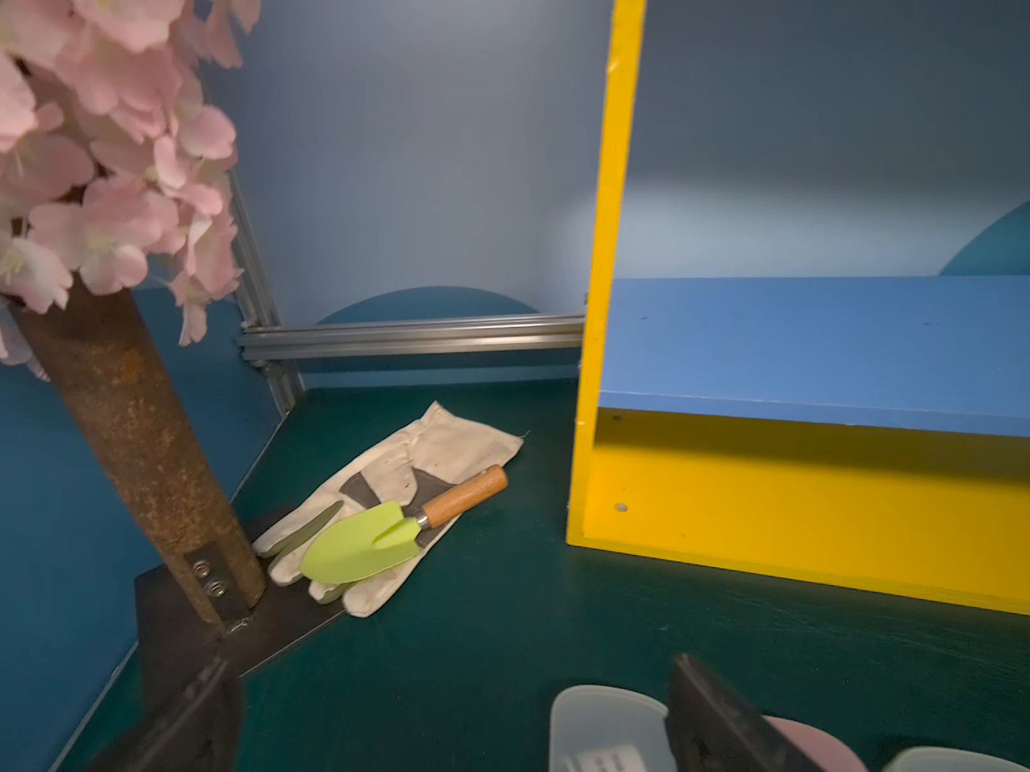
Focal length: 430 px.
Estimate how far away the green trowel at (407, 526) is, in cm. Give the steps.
Actual span ≈ 18.5 cm
Edges: (300, 570), (505, 486)
Span in pixels = √((505 - 300)² + (570 - 486)²) = 222 px
Distance = focal length · actual span / span in pixels = 430 · 18.5 / 222 = 35.8 cm
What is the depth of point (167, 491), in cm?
23.2
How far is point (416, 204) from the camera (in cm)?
49.6
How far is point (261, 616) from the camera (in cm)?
33.6
